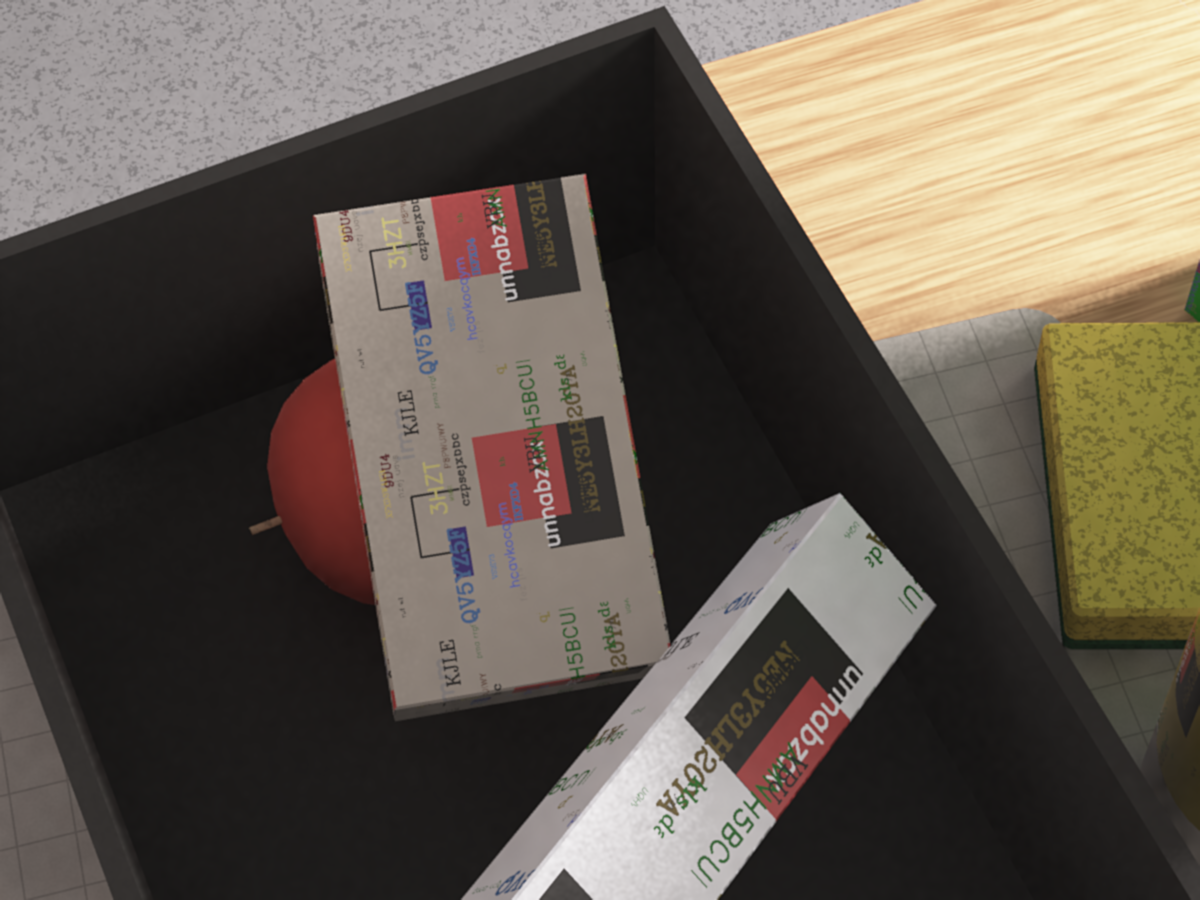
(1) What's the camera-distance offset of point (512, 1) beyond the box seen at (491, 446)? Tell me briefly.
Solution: The gap is 126.7 centimetres.
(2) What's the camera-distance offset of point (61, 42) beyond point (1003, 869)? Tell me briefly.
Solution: The gap is 117.9 centimetres.
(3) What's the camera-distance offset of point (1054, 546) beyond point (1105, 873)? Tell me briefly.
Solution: The gap is 13.4 centimetres.
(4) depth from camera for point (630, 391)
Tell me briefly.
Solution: 87.7 centimetres.
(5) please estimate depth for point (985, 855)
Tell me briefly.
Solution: The camera is 78.2 centimetres from point (985, 855).
